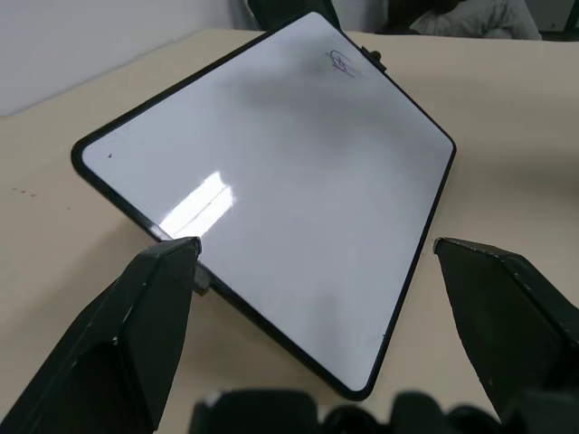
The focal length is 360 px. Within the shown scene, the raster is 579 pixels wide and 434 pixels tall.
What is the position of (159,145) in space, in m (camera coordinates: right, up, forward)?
(-0.070, 0.040, 0.192)

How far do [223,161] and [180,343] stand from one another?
13.9 centimetres

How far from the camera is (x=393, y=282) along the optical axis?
9.20 inches

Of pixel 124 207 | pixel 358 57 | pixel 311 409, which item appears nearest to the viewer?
pixel 311 409

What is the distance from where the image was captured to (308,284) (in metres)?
0.203

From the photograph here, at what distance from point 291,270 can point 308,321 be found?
0.029m

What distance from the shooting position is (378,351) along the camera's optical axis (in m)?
0.205

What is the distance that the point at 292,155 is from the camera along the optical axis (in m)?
0.238

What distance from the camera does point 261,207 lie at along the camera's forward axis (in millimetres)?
209

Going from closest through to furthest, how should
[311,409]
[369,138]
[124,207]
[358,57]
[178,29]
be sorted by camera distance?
[311,409]
[124,207]
[369,138]
[358,57]
[178,29]

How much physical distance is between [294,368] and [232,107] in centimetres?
16.6

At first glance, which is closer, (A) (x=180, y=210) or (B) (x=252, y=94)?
(A) (x=180, y=210)

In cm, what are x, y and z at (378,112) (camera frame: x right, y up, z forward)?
(7.7, 9.2, 31.0)

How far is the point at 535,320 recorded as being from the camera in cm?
6.4

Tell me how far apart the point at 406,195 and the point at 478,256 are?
0.673 feet

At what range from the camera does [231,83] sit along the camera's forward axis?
237 millimetres

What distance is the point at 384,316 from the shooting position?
8.57 inches

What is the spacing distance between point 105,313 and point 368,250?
0.194 metres

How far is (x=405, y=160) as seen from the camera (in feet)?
0.984

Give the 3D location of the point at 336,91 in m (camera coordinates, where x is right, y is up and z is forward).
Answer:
(0.038, 0.104, 0.291)

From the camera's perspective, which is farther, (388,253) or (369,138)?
(369,138)

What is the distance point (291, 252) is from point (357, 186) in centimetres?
8.1

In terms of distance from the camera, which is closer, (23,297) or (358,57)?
(23,297)
